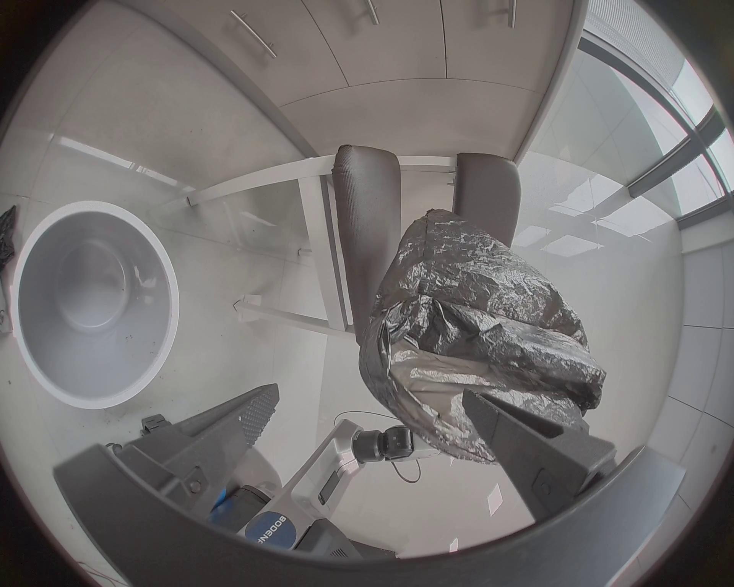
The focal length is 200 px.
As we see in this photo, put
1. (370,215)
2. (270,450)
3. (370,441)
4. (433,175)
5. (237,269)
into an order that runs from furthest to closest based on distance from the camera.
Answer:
(270,450)
(433,175)
(237,269)
(370,441)
(370,215)

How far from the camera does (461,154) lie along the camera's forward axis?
431mm

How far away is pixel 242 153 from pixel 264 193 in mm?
154

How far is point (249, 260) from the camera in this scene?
0.58m

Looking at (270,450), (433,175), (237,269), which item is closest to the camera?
(237,269)

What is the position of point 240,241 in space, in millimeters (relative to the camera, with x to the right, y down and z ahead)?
(-388, -163, 535)

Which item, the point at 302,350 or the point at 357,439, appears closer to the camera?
the point at 357,439

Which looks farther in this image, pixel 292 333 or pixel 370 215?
pixel 292 333

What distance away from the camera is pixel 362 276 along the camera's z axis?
0.994 feet

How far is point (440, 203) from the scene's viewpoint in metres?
0.85

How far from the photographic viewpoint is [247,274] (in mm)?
584

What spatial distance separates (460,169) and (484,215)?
0.15 m

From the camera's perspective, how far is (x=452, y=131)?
0.42 metres

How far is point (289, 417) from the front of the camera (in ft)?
2.94

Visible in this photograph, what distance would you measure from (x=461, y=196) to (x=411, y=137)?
0.23 metres

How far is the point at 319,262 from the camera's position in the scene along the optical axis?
0.34m

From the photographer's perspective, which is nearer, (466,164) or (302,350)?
(466,164)

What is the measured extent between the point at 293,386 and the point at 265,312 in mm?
598

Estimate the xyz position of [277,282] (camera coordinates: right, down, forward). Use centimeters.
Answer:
(-34.8, -4.5, 73.2)

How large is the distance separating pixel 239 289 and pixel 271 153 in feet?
1.56

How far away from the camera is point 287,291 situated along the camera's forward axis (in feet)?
2.62

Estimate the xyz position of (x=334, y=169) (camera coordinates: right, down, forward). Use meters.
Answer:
(-0.040, -0.154, 0.218)

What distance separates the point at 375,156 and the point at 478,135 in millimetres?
388
